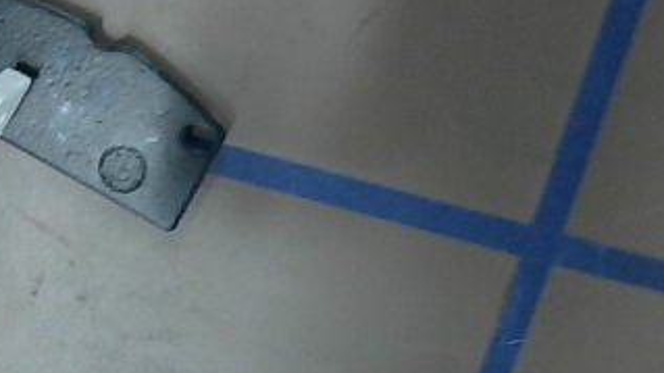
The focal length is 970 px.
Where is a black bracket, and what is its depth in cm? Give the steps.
Pixel: (103, 113)
Endpoints: (35, 154), (99, 42)
Apparent size = sqrt((99 - 35)^2 + (154 - 42)^2) = 129 px
True size ≈ 3.8 cm
Distance = focal length * true size / apparent size = 970 * 3.8 / 129 = 28.6 cm
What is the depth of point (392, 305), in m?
0.302
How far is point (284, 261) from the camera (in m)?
0.300
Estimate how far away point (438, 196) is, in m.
0.292
